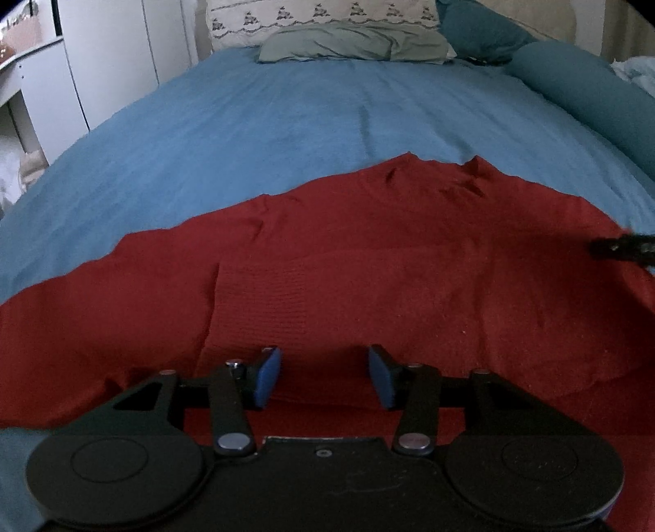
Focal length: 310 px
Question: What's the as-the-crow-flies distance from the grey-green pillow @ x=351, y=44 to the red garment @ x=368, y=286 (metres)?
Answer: ~0.926 m

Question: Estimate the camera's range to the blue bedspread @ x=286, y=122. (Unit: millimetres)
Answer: ~373 mm

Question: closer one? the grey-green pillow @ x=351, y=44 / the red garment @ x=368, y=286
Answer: the red garment

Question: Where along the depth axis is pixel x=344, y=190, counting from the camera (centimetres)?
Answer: ~24.4 cm

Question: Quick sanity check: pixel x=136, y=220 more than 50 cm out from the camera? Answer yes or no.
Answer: no

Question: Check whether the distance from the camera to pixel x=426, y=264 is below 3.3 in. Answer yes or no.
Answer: no

